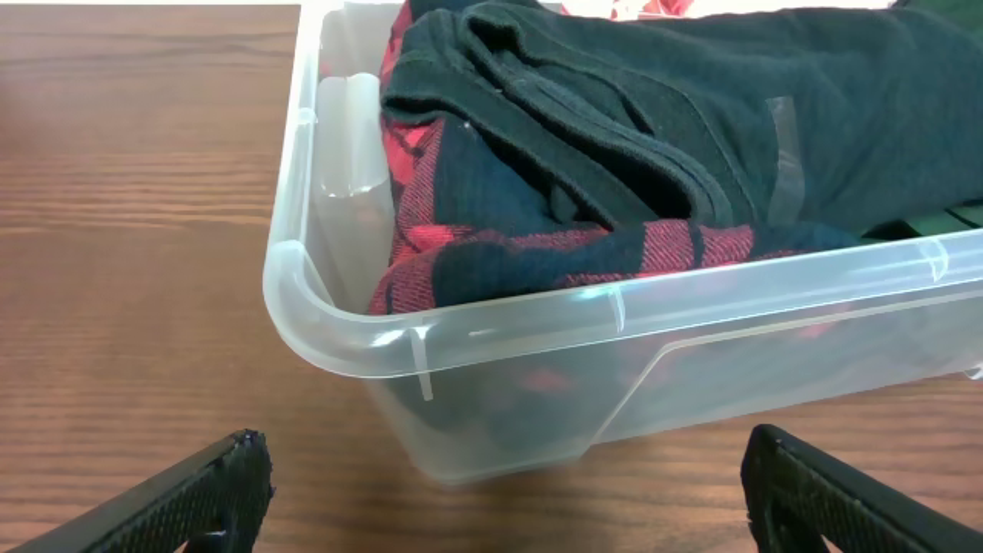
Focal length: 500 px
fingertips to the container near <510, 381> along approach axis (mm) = 41
